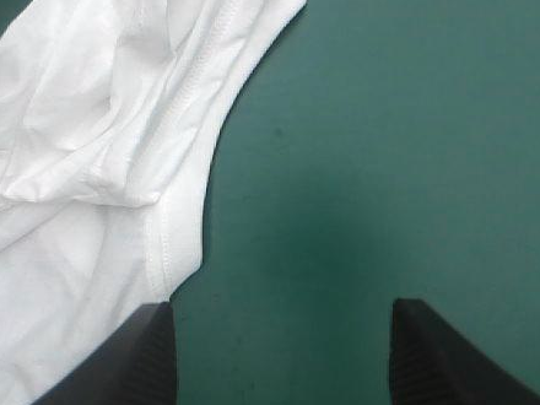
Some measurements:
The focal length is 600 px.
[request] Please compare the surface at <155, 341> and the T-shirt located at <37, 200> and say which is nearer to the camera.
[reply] The surface at <155, 341>.
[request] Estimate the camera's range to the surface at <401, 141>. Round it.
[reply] Approximately 0.30 m.
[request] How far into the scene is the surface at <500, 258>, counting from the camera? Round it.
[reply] Approximately 0.30 m.
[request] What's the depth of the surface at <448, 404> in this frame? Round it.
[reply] Approximately 0.09 m.
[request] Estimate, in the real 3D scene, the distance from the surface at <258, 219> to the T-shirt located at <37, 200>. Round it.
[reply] Approximately 0.11 m.
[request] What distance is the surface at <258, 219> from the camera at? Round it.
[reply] Approximately 0.31 m.
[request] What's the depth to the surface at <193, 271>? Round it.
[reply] Approximately 0.31 m.
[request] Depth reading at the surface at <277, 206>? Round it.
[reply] Approximately 0.31 m.
